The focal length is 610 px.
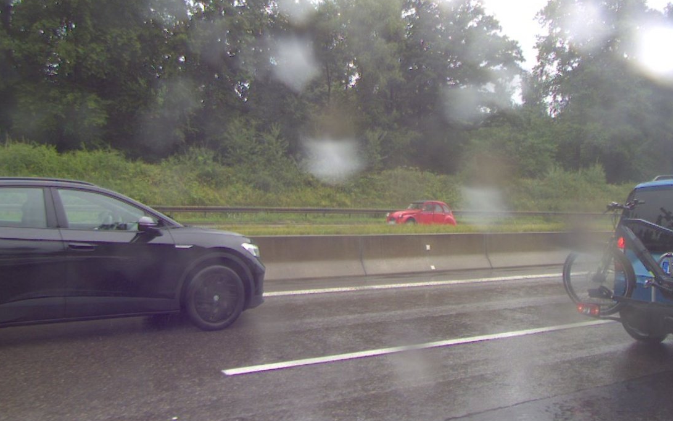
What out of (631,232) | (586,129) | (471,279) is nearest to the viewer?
(631,232)

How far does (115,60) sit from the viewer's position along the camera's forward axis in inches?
1607

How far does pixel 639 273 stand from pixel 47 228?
5.60 metres

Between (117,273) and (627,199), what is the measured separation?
16.5 feet

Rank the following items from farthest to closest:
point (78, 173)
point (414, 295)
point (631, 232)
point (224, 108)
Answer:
point (224, 108), point (78, 173), point (414, 295), point (631, 232)

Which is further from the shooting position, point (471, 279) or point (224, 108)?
point (224, 108)

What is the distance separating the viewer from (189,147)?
47822 millimetres

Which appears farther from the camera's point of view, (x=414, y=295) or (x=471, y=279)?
(x=471, y=279)

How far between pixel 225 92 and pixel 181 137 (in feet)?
16.1

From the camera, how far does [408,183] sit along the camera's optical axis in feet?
157

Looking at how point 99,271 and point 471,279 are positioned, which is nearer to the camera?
point 99,271

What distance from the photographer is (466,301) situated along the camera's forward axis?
44.5 feet

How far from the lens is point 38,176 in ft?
106

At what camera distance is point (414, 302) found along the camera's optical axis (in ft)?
41.9

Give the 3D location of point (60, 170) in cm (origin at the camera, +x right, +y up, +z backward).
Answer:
(-1560, 215, -3357)

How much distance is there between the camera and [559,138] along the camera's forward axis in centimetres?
7532

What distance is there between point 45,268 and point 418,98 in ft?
186

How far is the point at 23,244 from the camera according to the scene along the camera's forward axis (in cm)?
567

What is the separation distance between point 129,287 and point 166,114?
40.6 meters

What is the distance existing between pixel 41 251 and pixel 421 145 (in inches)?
2280

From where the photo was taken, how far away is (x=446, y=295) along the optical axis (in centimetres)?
1336

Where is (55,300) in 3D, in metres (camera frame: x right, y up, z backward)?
(-2.75, -0.85, -5.83)

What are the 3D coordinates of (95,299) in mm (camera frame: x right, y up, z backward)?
(-2440, -868, -6047)
